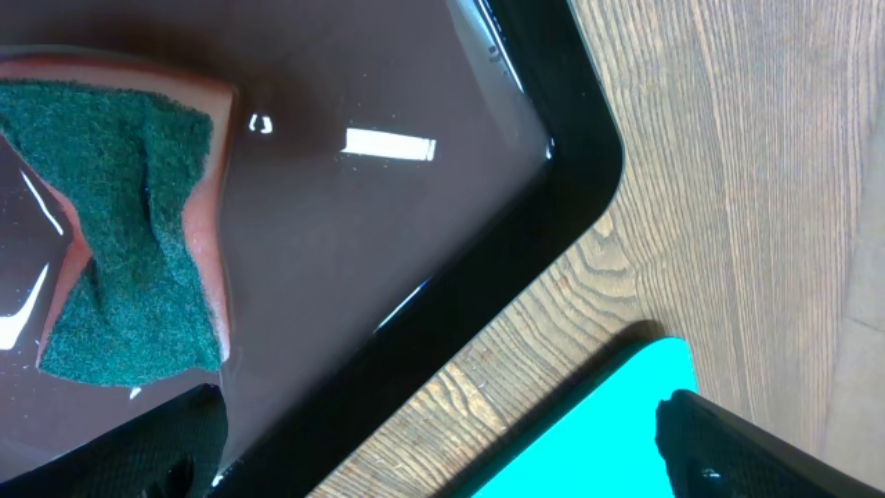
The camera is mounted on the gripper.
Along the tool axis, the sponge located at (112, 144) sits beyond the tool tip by 3.8 cm.
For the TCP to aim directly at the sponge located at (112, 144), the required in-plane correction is 8.0 cm left and 4.8 cm up.
